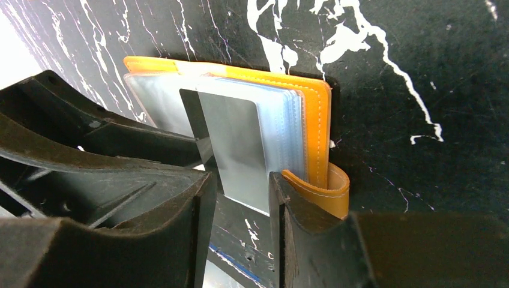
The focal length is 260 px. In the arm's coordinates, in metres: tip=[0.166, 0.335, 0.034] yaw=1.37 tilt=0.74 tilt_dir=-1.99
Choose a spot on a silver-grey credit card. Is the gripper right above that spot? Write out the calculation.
Silver-grey credit card: at (237, 150)
Going straight down, the gripper lands at: (252, 167)
Gap right in the picture ≈ -0.011 m
Gap up in the picture ≈ 0.008 m
Picture right, in the arm's axes = (cos(yaw), sin(yaw)) = (cos(1.37), sin(1.37)) = (0.199, 0.980)
Picture up, in the arm's axes = (-sin(yaw), cos(yaw)) = (-0.980, 0.199)
Move = gap right · picture right + gap up · picture up = -0.011 · (0.199, 0.980) + 0.008 · (-0.980, 0.199) = (-0.010, -0.009) m
New position = tip + move = (0.166, 0.335) + (-0.010, -0.009) = (0.156, 0.326) m
Distance to move = √((-0.010)² + (-0.009)²) = 0.013 m
Lined up (within 0.02 m)? 0.013 < 0.02, so yes
